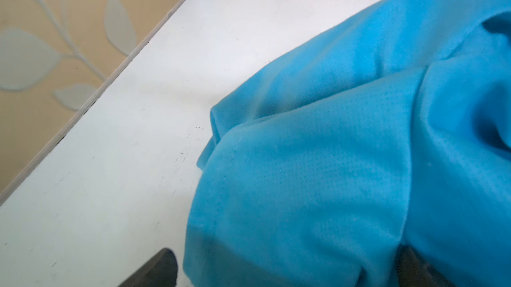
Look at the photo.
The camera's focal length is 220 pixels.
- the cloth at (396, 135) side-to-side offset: 3.6 centimetres to the right
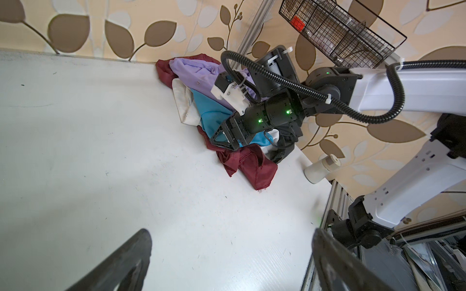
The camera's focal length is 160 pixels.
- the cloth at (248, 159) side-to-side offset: 4.9 centimetres to the right
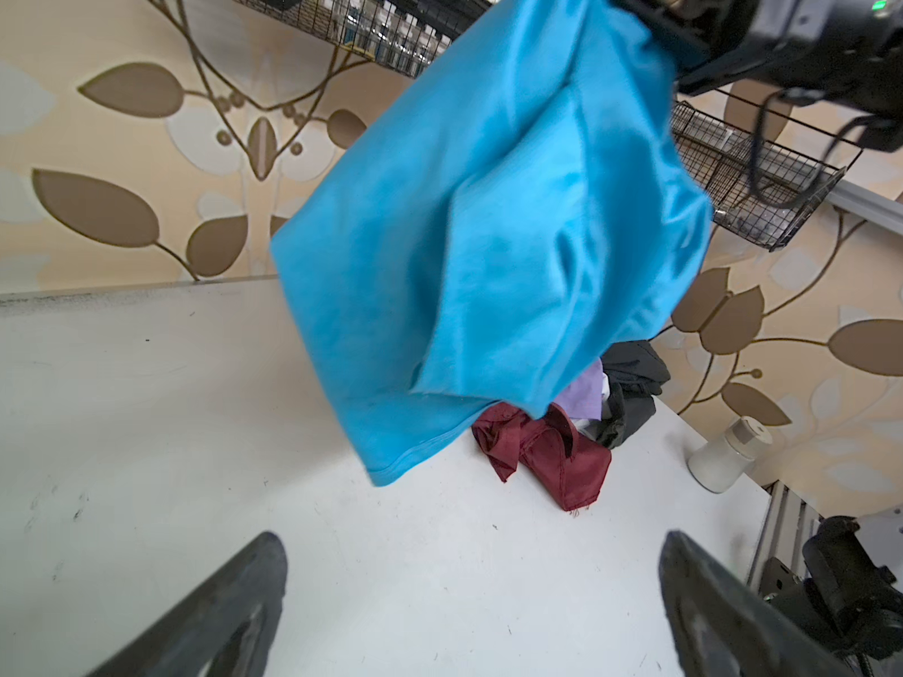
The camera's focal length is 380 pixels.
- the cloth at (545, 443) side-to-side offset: 9.6 centimetres to the right
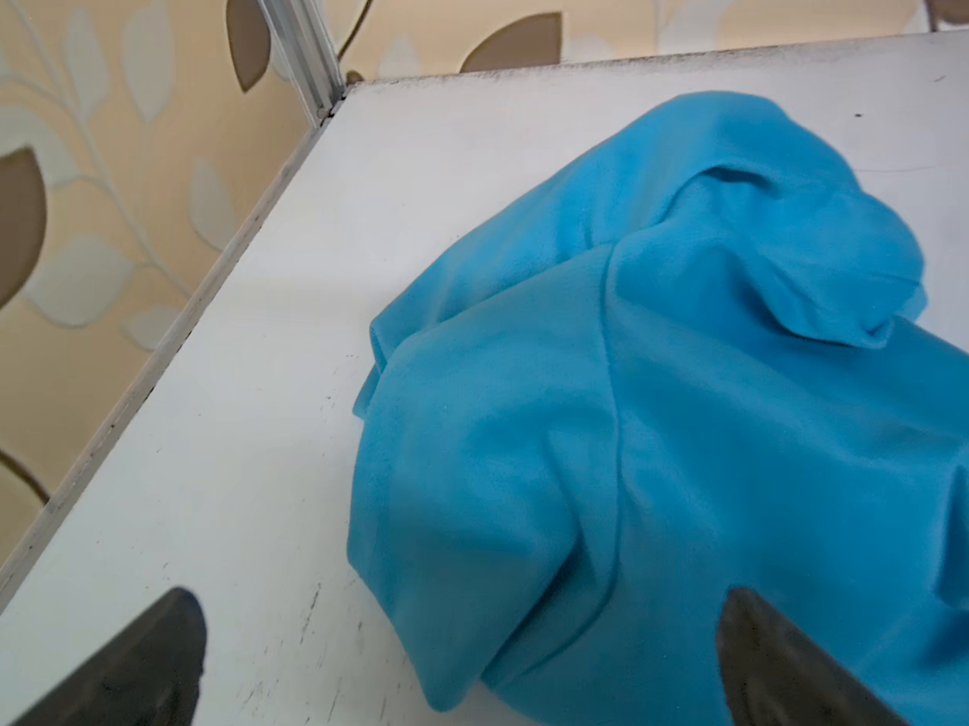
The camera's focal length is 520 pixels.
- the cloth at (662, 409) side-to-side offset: 5.4 centimetres to the right
